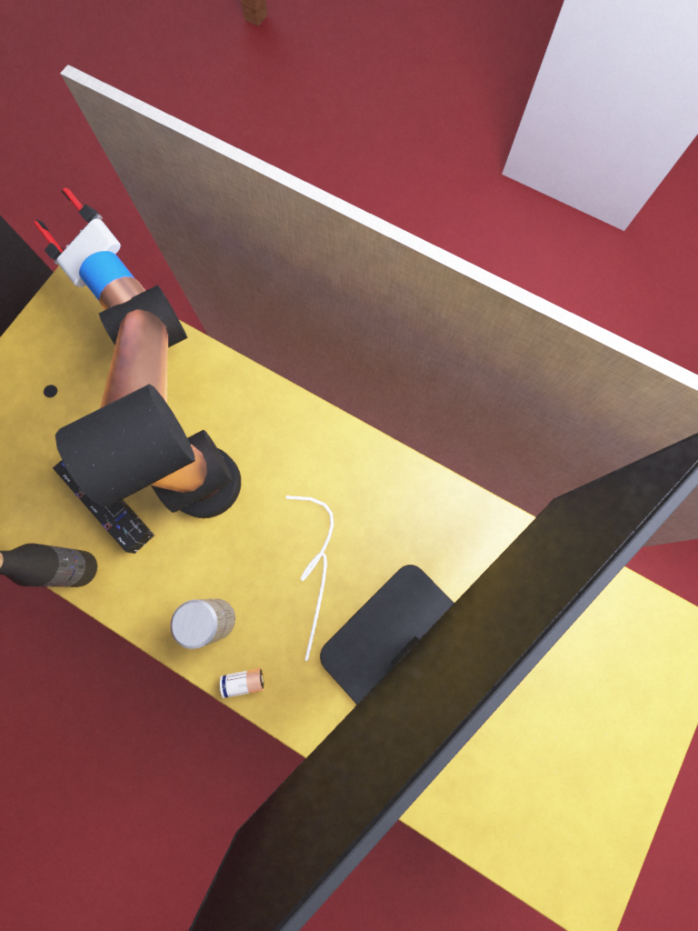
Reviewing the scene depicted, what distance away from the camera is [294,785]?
57.9 cm

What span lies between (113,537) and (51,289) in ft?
1.683

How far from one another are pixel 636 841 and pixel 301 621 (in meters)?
0.588

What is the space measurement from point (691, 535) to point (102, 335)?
1250mm

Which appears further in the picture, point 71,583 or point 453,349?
point 453,349

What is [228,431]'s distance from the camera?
90.5cm

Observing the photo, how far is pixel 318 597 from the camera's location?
0.832m

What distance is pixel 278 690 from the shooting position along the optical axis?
0.802 meters

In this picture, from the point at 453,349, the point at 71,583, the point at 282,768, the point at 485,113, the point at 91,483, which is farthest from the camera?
the point at 485,113

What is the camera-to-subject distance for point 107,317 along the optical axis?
2.549 ft

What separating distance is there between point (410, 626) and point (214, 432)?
0.471m

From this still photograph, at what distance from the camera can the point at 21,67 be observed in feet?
6.454

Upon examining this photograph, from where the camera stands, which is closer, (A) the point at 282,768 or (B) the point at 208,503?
(B) the point at 208,503

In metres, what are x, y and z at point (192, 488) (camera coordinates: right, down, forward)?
(-0.226, 0.033, 0.735)

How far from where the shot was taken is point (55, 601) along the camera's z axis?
1.490 m

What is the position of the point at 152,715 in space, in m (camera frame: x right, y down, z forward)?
(-0.546, 0.695, 1.415)

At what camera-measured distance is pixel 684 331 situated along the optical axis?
1.684 metres

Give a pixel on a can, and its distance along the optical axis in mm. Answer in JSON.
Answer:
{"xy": [202, 622], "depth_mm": 710}
